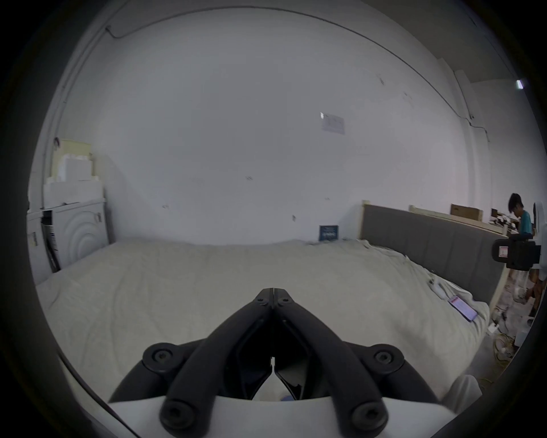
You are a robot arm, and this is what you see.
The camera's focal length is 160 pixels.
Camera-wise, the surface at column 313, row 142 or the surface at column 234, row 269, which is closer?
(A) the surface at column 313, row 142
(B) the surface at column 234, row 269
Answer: (B) the surface at column 234, row 269
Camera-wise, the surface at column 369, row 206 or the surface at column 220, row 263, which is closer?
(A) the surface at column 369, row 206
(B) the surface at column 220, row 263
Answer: (B) the surface at column 220, row 263
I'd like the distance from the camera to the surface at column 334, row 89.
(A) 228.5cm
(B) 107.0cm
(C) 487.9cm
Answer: (B) 107.0cm
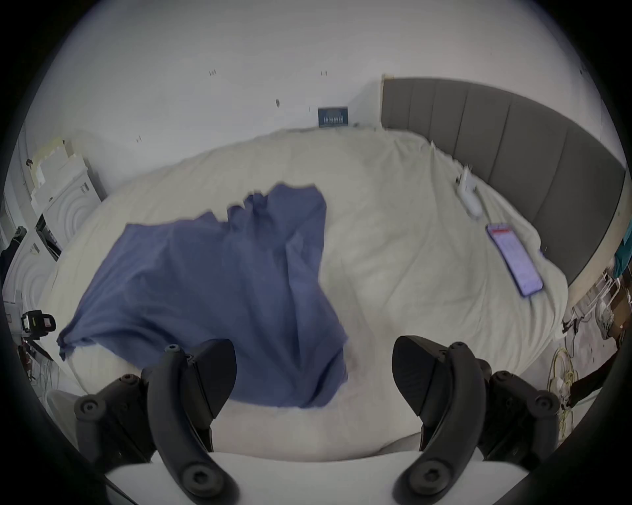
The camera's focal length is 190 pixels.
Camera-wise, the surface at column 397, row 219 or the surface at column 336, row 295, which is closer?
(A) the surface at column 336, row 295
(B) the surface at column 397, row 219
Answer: (A) the surface at column 336, row 295
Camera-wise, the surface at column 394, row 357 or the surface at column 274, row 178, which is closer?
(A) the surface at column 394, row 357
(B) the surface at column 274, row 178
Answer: (A) the surface at column 394, row 357
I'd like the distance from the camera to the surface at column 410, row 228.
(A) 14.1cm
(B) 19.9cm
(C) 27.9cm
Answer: (C) 27.9cm
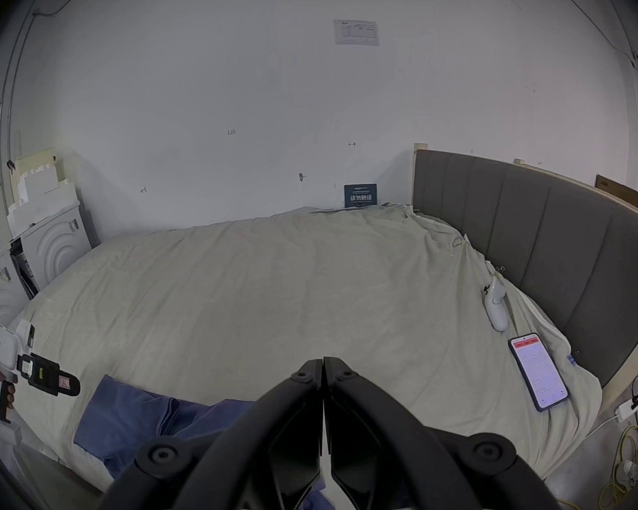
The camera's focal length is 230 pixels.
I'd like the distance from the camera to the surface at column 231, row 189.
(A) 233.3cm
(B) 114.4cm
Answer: (B) 114.4cm
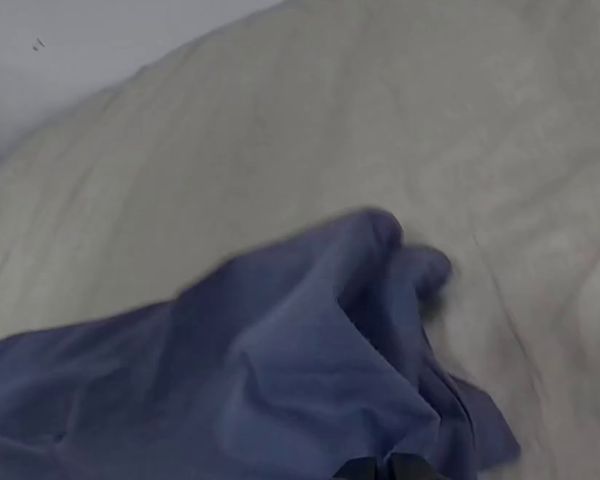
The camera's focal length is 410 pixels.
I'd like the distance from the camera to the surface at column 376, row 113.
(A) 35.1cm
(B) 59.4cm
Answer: (A) 35.1cm
